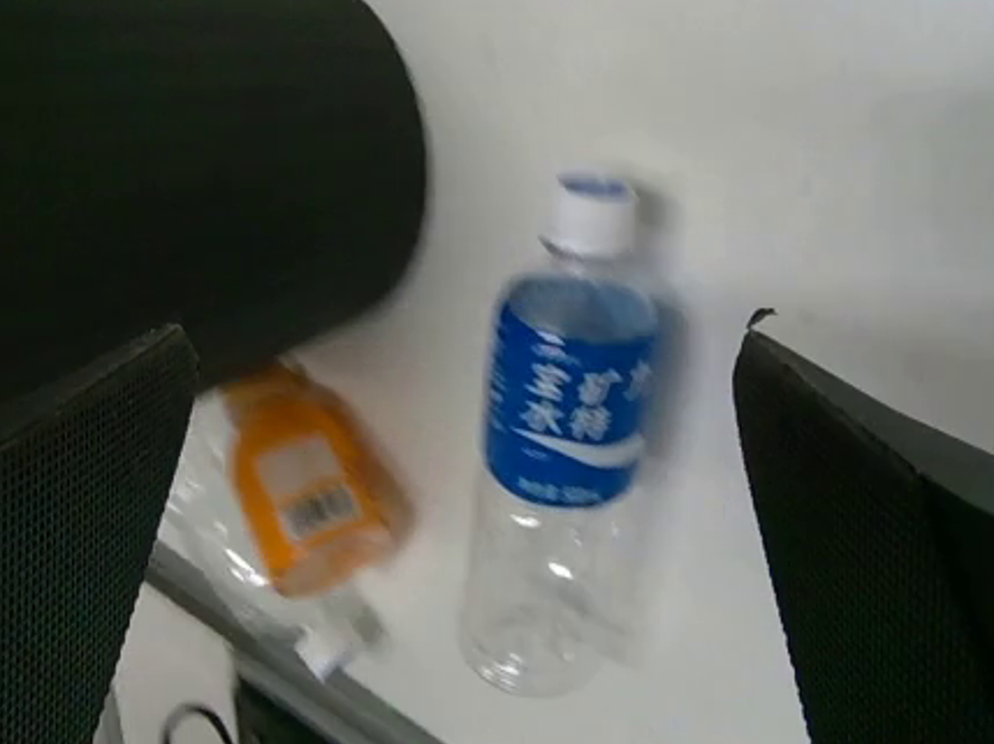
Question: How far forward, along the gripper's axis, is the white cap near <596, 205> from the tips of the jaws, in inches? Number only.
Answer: 5.3

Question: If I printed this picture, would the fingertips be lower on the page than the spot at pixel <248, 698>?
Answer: no

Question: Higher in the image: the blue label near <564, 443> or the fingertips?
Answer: the fingertips

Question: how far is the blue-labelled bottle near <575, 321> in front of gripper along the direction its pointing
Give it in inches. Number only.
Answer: 4.1

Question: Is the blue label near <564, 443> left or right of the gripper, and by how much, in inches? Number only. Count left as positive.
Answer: -1.1

